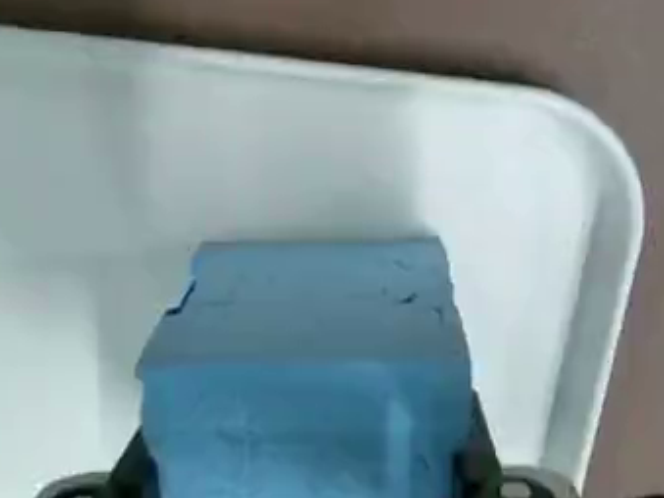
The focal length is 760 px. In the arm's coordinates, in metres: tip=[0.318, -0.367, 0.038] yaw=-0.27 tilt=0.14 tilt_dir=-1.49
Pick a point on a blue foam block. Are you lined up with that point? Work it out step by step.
Blue foam block: at (310, 363)
Going straight down, the gripper lands at: (323, 426)
Gap right in the image ≈ -0.002 m
Gap up in the image ≈ 0.026 m
Image right, in the arm's axes = (cos(yaw), sin(yaw)) = (cos(-0.27), sin(-0.27)) = (0.964, -0.267)
Image up, in the arm's axes = (-sin(yaw), cos(yaw)) = (0.267, 0.964)
Move = gap right · image right + gap up · image up = -0.002 · (0.964, -0.267) + 0.026 · (0.267, 0.964) = (0.005, 0.026) m
Target = tip + move = (0.318, -0.367) + (0.005, 0.026) = (0.323, -0.341) m
Distance to move = √(0.005² + 0.026²) = 0.026 m
Lined up (within 0.02 m)? 0.026 ≥ 0.02, so no
